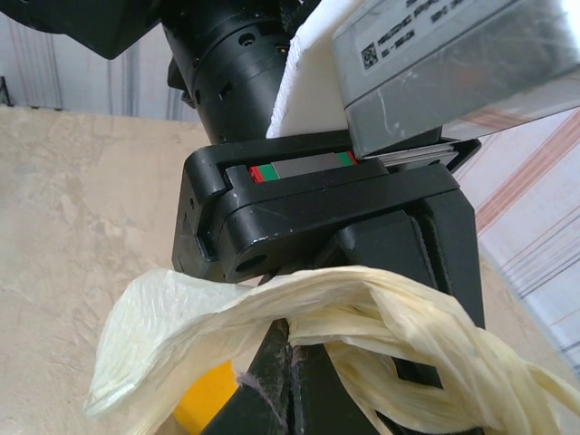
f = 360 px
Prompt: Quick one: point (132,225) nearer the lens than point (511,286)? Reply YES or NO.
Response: YES

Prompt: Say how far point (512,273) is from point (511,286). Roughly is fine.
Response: 2 cm

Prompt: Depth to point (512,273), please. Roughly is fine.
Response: 58 cm

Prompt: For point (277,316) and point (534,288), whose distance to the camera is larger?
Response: Point (534,288)

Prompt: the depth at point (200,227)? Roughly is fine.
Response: 9 cm

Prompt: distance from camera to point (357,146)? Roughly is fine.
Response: 7 cm

